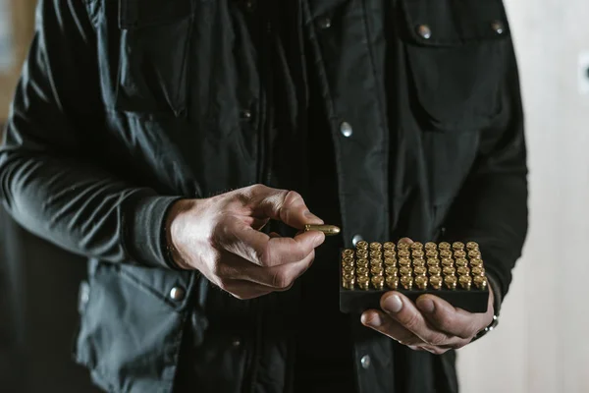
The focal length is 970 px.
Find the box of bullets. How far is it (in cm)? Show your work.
Pixel: (412, 274)
Edges: (340, 274), (485, 274)
Apparent span = 485 - 340 = 145 px
Actual span: about 12.5 cm
Depth = focal length * actual span / apparent span = 970 * 12.5 / 145 = 83.6 cm
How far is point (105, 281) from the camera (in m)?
1.019
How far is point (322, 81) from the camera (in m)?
0.962
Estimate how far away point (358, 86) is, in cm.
97.3
